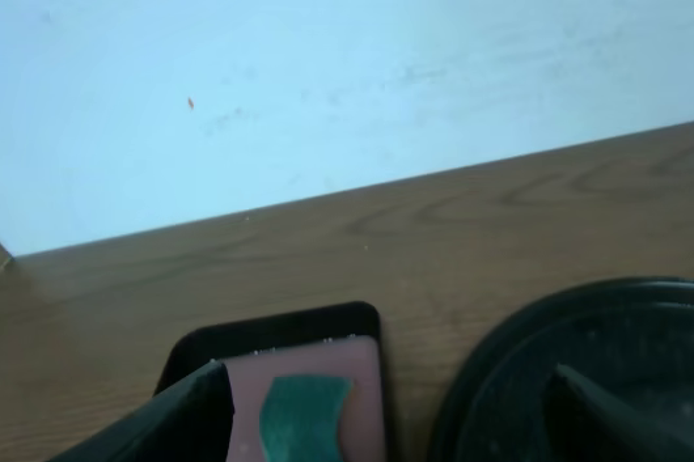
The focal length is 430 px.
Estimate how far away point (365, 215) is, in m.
0.559
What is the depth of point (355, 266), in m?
0.484
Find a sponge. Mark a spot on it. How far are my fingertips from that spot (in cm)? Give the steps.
Where the fingertips would meet: at (383, 386), depth ~ 9.5 cm
Sponge: at (304, 399), depth ~ 32.1 cm
Ahead = object depth - fingertip depth = 32.1 - 9.5 = 22.6 cm
Right of the fingertips ~ -6.2 cm
Down from the fingertips ~ 9.0 cm
Total distance = sqrt(ahead**2 + right**2 + down**2) = sqrt(22.6**2 + (-6.2)**2 + 9.0**2) = 25.1 cm
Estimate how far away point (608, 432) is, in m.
0.069
